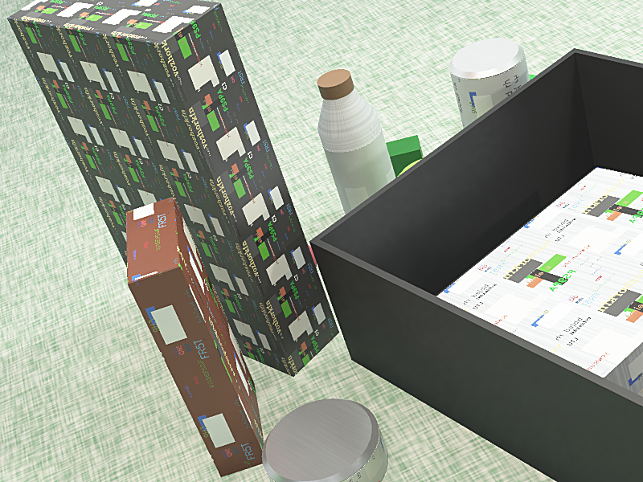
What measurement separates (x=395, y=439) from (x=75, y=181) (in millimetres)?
604

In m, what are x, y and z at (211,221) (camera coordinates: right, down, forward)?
(-0.081, -0.014, 0.831)

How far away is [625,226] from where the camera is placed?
2.719 ft

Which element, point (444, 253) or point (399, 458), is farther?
point (444, 253)

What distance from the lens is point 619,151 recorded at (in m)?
0.970

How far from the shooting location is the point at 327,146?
99.2cm

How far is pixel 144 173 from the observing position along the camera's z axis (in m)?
0.858

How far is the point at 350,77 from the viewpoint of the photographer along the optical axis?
3.174 ft

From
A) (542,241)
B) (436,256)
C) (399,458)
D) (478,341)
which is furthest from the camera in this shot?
(436,256)

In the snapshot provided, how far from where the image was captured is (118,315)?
1.036m

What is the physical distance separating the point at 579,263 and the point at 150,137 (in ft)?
1.056

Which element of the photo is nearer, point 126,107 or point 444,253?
point 126,107

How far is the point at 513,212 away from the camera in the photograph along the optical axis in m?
0.957

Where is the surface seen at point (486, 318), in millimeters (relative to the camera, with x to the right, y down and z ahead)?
(116, 54, 793)

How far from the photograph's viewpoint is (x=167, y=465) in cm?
85.7

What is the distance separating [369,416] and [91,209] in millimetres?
531

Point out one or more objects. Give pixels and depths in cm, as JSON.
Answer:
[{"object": "bottle", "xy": [352, 140], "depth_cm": 97.8}]

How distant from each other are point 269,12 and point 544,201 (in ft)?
2.131
